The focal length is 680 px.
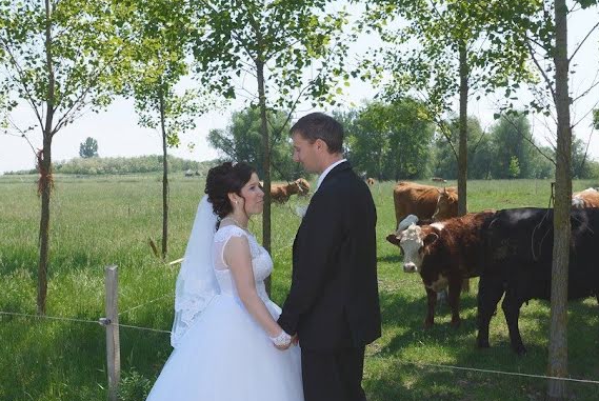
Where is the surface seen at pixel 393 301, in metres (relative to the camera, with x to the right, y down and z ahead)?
(1.63, 1.76, 11.69)

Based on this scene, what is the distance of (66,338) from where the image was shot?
26.6 ft

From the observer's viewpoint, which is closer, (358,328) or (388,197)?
(358,328)

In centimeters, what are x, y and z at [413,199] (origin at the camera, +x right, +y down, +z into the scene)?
(294, -2, 1757)

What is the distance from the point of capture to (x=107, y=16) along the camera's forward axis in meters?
9.42

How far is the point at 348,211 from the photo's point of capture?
165 inches

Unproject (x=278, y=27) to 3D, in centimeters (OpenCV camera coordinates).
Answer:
(-24, -199, 797)

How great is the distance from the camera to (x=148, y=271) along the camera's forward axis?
1211cm

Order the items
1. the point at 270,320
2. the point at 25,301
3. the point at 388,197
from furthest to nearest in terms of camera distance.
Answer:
the point at 388,197
the point at 25,301
the point at 270,320

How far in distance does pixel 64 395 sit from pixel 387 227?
57.4 feet

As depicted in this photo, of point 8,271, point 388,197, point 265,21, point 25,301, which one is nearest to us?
point 265,21

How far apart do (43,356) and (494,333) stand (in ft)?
20.4

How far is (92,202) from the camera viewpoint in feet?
90.5

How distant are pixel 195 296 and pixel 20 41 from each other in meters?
6.09

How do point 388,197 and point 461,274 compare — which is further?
point 388,197

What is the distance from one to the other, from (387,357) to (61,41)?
19.8 ft

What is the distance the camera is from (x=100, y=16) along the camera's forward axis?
30.8 feet

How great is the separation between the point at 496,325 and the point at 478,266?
0.95 m

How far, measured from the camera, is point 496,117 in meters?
7.28

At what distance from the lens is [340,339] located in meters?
4.20

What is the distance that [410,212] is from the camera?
1766 centimetres

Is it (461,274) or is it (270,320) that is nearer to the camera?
(270,320)

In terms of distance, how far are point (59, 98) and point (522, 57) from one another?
5883mm
